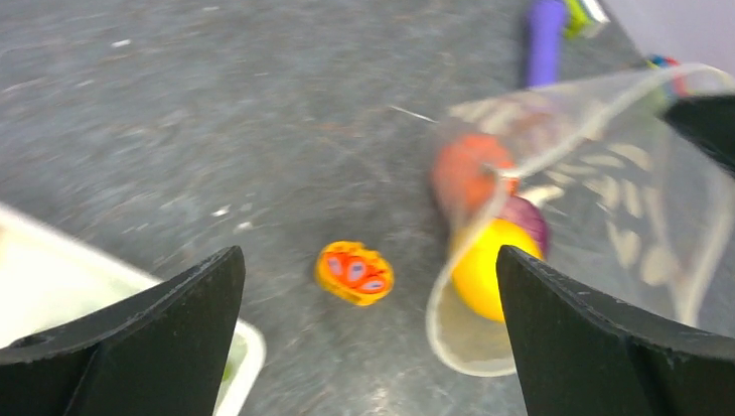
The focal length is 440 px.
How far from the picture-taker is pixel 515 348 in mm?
132

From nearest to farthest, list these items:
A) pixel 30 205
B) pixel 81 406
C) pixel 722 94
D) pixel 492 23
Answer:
pixel 81 406, pixel 722 94, pixel 30 205, pixel 492 23

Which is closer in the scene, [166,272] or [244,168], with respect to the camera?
[166,272]

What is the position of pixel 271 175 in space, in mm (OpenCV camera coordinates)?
(-91, -31, 414)

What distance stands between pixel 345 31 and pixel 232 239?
271 millimetres

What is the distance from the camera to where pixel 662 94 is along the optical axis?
222 mm

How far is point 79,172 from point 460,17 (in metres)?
0.454

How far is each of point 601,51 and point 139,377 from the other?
0.665 metres

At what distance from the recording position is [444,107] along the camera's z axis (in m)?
0.488

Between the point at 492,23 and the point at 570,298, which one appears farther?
the point at 492,23

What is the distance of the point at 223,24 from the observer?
462 mm

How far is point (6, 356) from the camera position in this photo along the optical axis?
0.066 metres

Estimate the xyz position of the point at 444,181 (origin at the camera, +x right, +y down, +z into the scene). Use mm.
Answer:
(74, -25, 420)

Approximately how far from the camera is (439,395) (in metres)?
0.377

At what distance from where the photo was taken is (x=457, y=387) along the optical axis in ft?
1.256

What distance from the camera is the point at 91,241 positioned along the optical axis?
0.359 meters

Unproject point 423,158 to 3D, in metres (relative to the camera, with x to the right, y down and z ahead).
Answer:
(0.059, -0.052, 0.458)

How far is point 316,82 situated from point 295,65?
2.9cm

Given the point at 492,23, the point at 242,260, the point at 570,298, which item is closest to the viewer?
the point at 570,298

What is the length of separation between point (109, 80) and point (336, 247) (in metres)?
0.270

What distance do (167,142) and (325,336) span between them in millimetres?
228

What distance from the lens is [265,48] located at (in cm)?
46.3

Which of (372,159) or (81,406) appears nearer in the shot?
(81,406)
